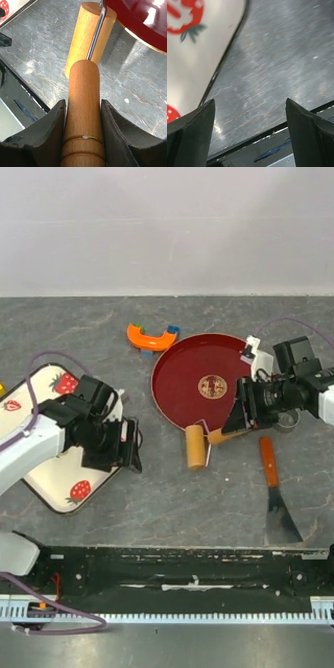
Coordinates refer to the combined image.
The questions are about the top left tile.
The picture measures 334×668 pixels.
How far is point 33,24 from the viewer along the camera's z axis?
35.2 cm

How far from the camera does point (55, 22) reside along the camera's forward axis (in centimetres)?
31.1

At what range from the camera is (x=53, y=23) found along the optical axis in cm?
31.5

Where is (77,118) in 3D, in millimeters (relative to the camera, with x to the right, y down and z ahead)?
(-4, 22, 120)

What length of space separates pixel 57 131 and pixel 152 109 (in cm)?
18.3

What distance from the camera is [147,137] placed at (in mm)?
75

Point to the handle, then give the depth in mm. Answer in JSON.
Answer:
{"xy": [83, 90], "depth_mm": 140}

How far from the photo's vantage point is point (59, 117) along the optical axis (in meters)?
0.106

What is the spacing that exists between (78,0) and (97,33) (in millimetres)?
117

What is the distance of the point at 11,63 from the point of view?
1.470ft

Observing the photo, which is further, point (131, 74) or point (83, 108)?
point (131, 74)

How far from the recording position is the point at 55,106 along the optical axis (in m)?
0.126

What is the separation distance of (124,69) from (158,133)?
0.319 feet

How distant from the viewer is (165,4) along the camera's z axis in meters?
0.194

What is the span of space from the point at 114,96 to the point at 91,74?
0.429 feet

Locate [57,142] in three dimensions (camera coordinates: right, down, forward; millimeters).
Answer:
(-13, 29, 92)

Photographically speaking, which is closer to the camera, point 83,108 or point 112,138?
point 112,138

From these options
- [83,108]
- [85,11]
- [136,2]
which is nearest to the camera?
[83,108]
